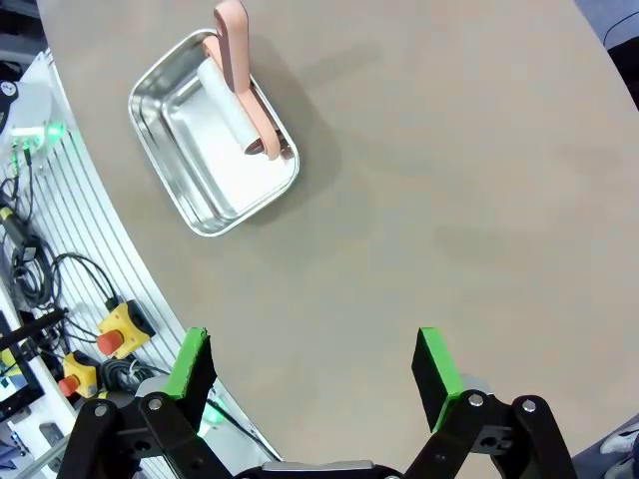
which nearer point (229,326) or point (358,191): point (358,191)
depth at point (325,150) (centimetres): 35.2
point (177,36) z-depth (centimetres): 35.5
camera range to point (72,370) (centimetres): 61.9
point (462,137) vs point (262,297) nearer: point (462,137)
